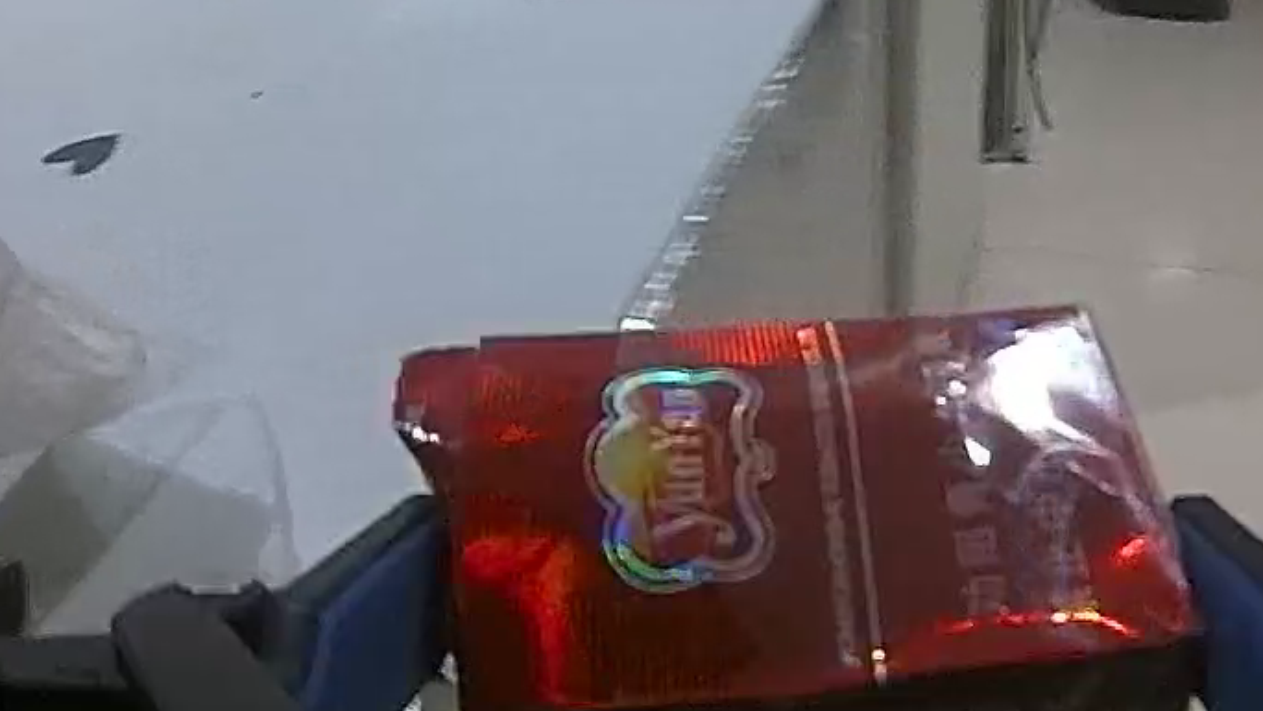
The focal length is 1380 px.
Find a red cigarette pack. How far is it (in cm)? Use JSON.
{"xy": [807, 527], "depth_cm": 12.4}
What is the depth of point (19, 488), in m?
0.256
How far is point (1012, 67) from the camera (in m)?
1.933
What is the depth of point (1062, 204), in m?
1.899
